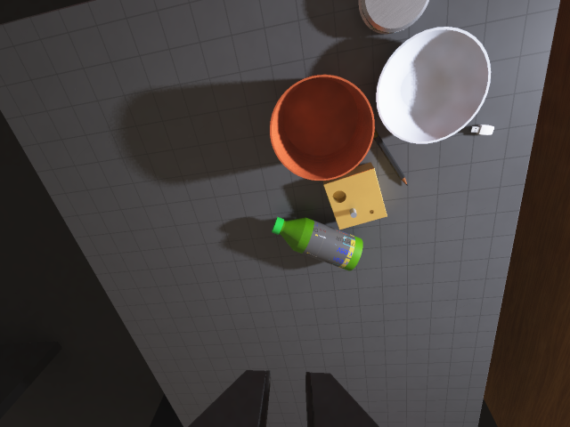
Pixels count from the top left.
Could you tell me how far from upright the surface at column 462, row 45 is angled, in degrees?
31 deg.
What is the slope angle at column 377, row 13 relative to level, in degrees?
0 deg.
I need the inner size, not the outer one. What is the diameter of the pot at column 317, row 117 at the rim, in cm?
13.0 cm.
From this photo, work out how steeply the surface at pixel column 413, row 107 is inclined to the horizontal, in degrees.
2 deg.
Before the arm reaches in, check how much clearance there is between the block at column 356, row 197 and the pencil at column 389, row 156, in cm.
2.3 cm.
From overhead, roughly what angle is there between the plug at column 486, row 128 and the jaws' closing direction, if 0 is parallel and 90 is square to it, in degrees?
2 deg.
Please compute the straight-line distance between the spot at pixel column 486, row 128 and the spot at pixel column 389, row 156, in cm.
14.4 cm.
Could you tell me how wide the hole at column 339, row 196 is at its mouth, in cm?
2.3 cm.
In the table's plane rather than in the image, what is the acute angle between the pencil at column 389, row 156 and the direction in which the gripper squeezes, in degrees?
52 deg.
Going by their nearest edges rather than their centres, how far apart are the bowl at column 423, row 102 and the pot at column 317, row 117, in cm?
1.6 cm.
